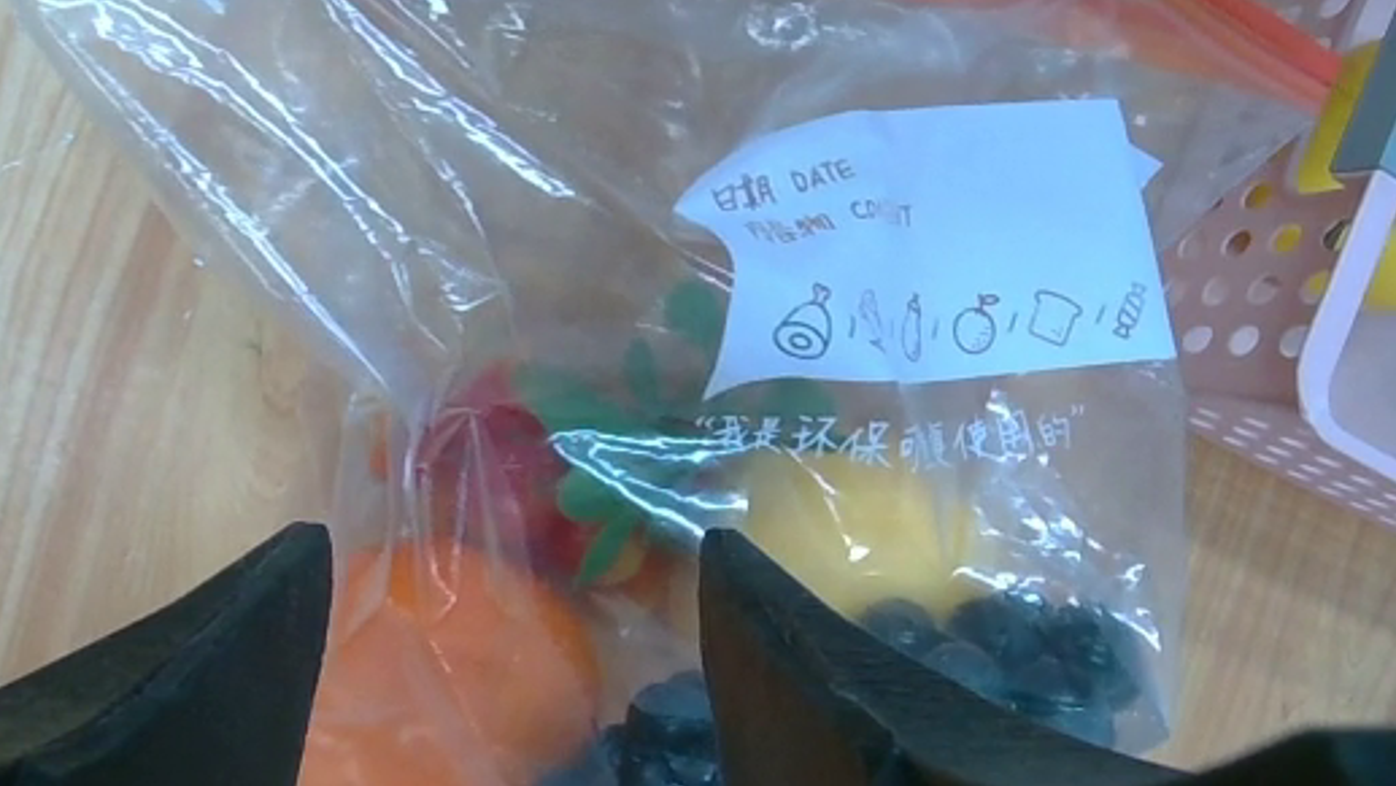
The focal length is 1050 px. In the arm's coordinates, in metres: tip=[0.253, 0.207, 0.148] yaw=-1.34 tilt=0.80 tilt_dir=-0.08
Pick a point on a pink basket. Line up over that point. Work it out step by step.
Pink basket: at (1305, 382)
Where the gripper would land: (445, 494)
Offset right in the picture: about 0.210 m
Offset up in the picture: about 0.016 m
Picture right, in the arm's axes = (cos(yaw), sin(yaw)) = (cos(-1.34), sin(-1.34)) = (0.229, -0.973)
Picture up, in the arm's axes = (-sin(yaw), cos(yaw)) = (0.973, 0.229)
Move = offset right * picture right + offset up * picture up = 0.210 * (0.229, -0.973) + 0.016 * (0.973, 0.229) = (0.064, -0.201) m
Target = tip + move = (0.253, 0.207) + (0.064, -0.201) = (0.317, 0.006) m
Distance to move = sqrt(0.064^2 + (-0.201)^2) = 0.211 m
Lined up before the move (within 0.02 m)? 0.211 >= 0.02, so no
